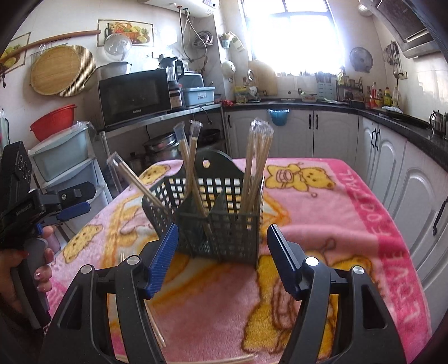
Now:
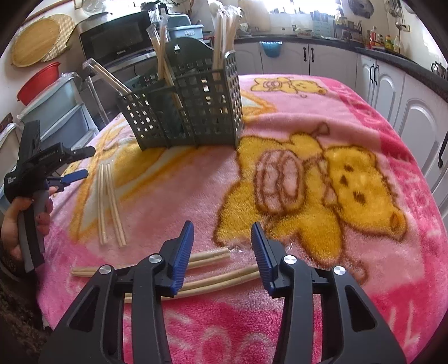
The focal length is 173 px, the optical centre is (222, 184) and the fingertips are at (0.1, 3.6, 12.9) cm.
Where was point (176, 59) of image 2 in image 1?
[204, 171]
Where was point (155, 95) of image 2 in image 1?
[186, 217]
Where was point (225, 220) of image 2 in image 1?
[249, 334]
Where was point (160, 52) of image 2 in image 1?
[189, 166]
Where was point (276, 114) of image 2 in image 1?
[290, 229]
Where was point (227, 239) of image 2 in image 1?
[251, 348]
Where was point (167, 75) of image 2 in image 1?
[196, 191]
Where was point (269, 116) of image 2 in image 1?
[285, 232]
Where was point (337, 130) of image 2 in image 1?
[342, 244]
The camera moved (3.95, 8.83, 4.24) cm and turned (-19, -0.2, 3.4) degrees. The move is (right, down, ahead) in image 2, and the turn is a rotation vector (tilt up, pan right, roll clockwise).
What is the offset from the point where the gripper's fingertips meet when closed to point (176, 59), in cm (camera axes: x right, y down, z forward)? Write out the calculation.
Match in image 1: (204, 171)
Lens distortion: too large to triangulate
Depth ≈ 20.6 cm
Right of the camera ≈ -7.0 cm
Down from the camera ≈ -19.2 cm
Offset = (right, down, depth) − fingertips = (-7.0, -19.2, 20.6) − (0.1, 3.6, 12.9) = (-7.1, -22.8, 7.7) cm
If I closed now, would that point be between the fingertips? no
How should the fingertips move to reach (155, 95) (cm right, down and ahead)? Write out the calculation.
Match in image 1: (186, 217)
Lens distortion: too large to triangulate
Depth ≈ 19.0 cm
Right of the camera ≈ -8.6 cm
Down from the camera ≈ -11.6 cm
Offset = (right, down, depth) − fingertips = (-8.6, -11.6, 19.0) − (0.1, 3.6, 12.9) = (-8.7, -15.2, 6.1) cm
If I closed now, would that point be between the fingertips? no
